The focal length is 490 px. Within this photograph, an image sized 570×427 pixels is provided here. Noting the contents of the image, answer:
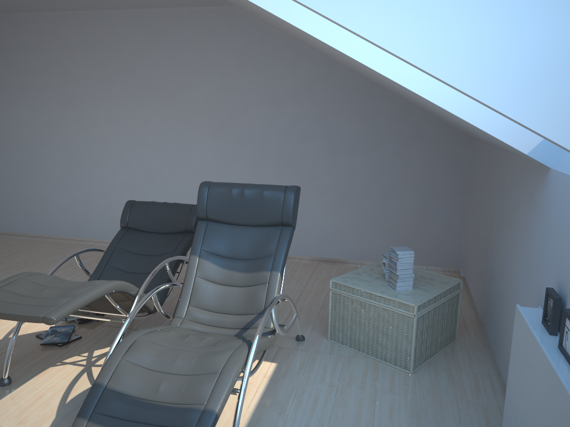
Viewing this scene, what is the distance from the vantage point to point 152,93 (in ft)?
19.9

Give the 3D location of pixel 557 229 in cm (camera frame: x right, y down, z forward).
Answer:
(132, 8, 240)

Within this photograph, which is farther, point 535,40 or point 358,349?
point 358,349

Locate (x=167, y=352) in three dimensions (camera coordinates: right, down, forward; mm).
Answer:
(-619, 731, 2597)

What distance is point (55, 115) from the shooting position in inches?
253

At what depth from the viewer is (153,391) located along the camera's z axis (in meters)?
2.37

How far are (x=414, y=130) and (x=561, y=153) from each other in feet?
9.73

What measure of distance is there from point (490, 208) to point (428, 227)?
150 cm

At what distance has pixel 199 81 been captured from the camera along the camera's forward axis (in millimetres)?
5896

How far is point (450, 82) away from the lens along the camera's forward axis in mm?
1311

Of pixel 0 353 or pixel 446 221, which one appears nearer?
pixel 0 353

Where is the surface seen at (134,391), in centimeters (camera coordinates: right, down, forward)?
(-72, 86, 237)

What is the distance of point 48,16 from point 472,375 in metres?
6.21

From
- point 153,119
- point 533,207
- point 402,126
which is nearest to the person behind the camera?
point 533,207

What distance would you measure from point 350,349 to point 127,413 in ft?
6.30

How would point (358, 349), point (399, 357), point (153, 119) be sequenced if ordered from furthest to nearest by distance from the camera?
point (153, 119), point (358, 349), point (399, 357)

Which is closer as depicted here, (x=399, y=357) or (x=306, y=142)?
(x=399, y=357)

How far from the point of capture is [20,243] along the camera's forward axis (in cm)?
654

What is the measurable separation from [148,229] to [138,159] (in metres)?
2.21

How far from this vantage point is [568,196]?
228 centimetres

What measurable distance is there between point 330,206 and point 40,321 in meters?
3.75

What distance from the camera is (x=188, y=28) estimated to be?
5.80 meters

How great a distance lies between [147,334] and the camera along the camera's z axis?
9.00ft
